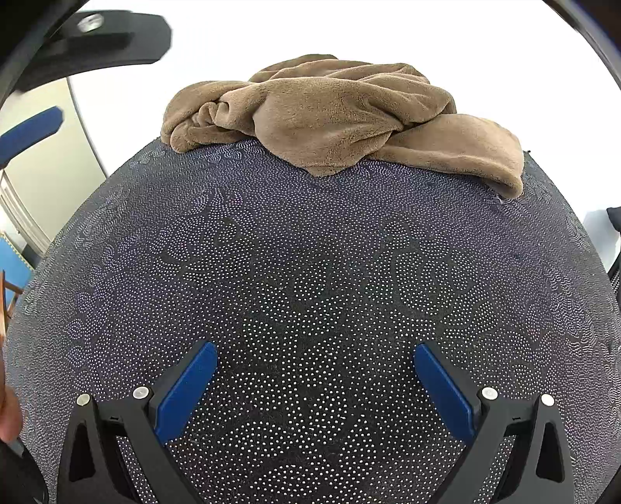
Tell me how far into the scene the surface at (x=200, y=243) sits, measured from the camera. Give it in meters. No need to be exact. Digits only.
0.16

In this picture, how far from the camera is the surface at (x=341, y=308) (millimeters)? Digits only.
130

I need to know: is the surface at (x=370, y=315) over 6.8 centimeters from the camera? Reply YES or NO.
YES.

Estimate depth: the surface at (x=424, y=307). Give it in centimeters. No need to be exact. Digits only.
13

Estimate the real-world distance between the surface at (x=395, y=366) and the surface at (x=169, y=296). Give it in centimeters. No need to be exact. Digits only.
14

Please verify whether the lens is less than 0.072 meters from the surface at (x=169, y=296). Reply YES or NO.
NO.

